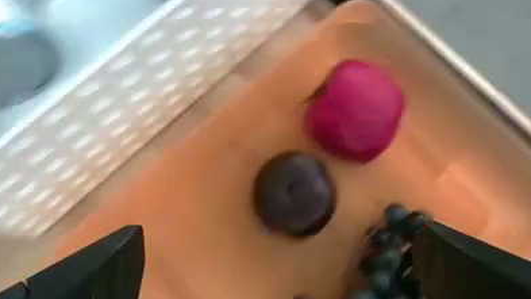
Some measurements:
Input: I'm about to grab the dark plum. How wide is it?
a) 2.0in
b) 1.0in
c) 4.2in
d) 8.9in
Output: a) 2.0in
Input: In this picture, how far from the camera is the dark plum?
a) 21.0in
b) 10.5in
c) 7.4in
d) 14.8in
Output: b) 10.5in
